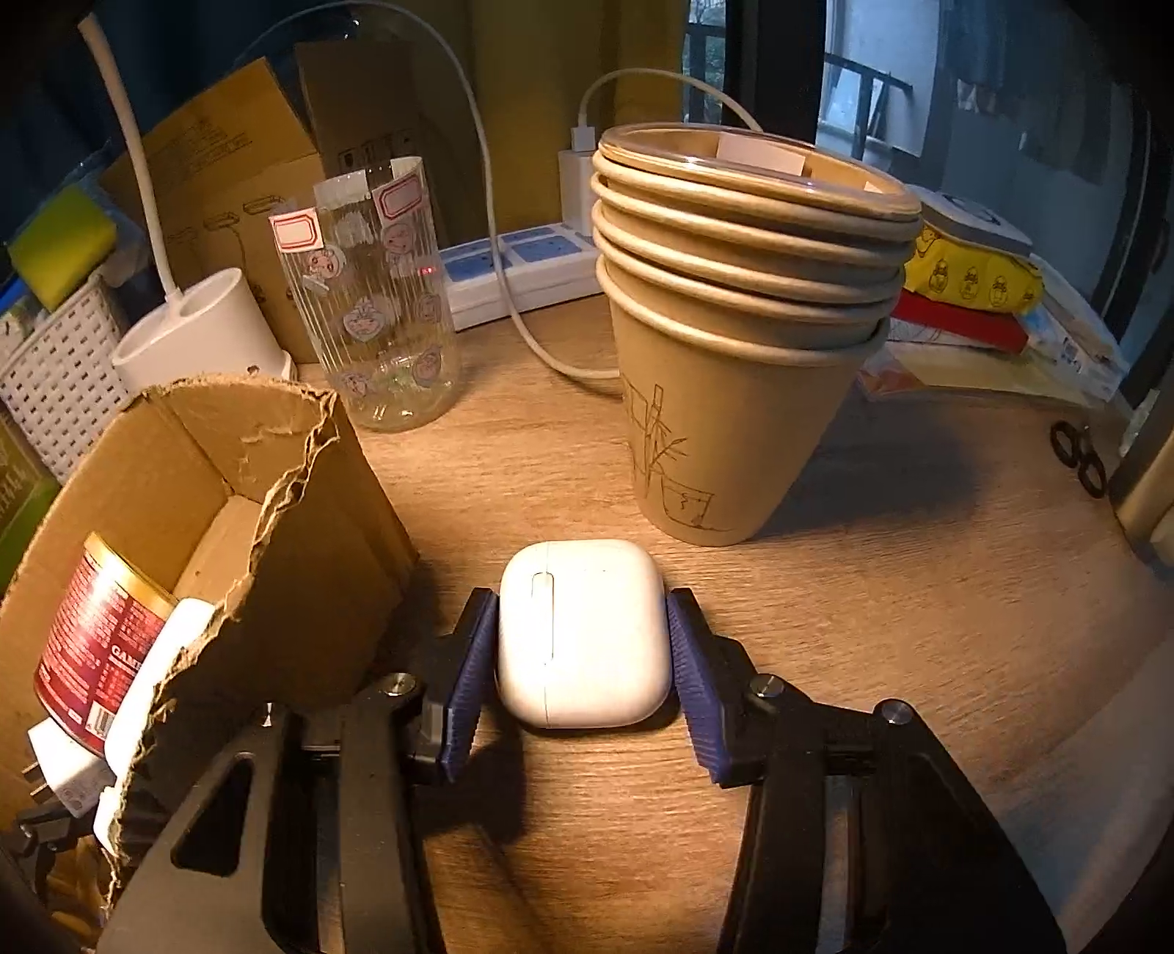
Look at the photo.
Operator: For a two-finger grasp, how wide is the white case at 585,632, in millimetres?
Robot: 41 mm
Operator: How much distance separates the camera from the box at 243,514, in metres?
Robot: 0.149 m
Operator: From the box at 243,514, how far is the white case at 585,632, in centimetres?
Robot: 15.0 cm
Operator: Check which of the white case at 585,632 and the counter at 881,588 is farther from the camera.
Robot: The counter
